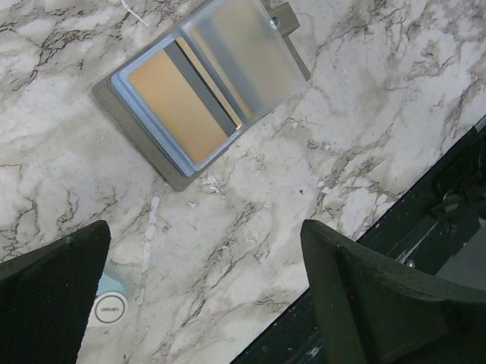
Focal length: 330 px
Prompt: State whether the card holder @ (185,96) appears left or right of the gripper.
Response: Pretty sure it's left.

